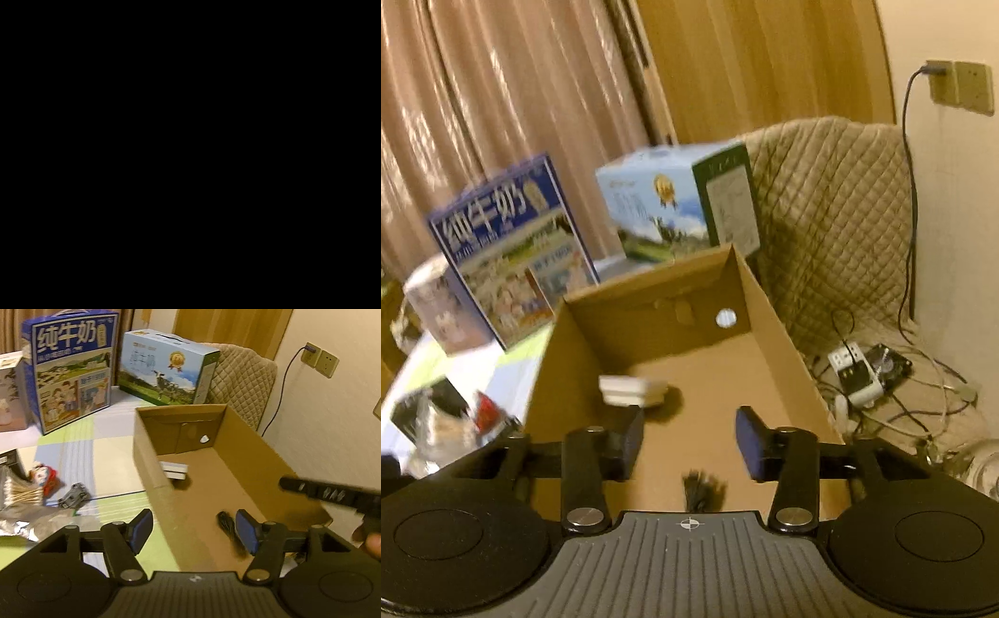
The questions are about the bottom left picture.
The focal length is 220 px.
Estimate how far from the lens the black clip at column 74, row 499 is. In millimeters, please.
341

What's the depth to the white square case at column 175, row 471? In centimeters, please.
40.0

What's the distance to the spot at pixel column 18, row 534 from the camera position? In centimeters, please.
23.4

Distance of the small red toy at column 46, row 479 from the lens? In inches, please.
12.9

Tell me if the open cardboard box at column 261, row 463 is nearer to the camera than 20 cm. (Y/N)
N

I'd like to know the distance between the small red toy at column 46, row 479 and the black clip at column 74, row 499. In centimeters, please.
6.6

